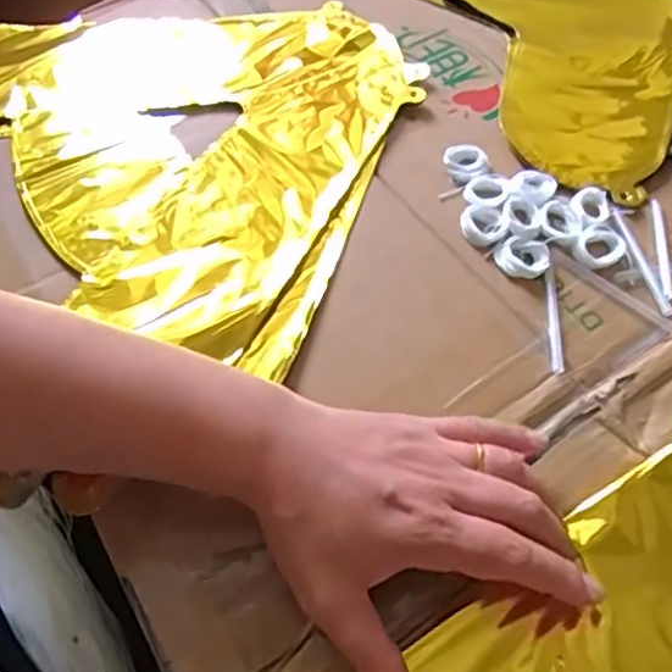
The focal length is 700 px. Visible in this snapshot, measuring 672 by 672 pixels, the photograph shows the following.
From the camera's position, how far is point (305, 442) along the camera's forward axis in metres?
0.314

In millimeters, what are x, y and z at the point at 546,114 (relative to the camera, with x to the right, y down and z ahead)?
(154, -163, 508)

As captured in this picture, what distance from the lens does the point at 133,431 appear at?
30.2 centimetres

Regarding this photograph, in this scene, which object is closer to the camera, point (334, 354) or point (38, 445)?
point (38, 445)

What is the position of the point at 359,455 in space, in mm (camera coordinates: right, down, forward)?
(10, 52, 319)

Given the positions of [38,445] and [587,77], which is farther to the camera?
[587,77]

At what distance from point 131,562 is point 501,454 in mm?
181

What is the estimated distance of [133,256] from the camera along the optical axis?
0.422 m

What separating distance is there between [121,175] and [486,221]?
24.3cm

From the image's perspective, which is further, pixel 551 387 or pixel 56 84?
pixel 56 84

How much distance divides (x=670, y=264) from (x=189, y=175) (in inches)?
12.09

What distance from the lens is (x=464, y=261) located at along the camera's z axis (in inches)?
17.25

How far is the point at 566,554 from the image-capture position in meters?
0.317

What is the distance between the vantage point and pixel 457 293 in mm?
427

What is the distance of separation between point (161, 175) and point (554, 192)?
0.259m

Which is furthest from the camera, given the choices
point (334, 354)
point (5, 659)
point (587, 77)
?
point (587, 77)

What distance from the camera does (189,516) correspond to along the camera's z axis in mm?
349

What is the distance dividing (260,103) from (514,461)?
1.017 feet

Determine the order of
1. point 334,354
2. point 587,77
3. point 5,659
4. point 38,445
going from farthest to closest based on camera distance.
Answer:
1. point 587,77
2. point 5,659
3. point 334,354
4. point 38,445

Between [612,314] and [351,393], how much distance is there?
16.5 cm

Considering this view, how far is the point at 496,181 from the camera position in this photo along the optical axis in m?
0.462

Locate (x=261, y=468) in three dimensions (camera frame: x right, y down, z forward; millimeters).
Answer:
(-32, 56, 310)

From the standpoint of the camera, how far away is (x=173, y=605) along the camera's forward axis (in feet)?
1.110
